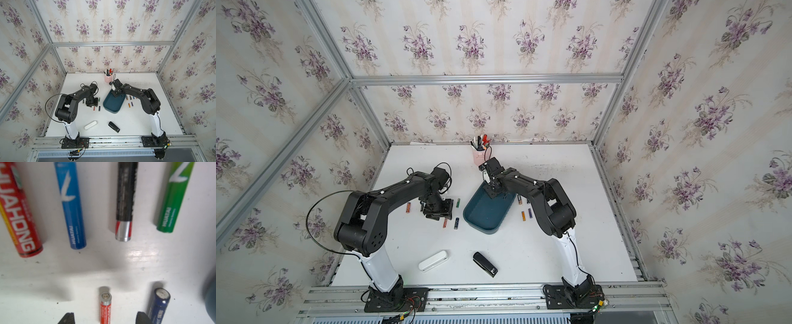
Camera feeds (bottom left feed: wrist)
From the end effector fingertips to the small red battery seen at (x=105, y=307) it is 1 cm.
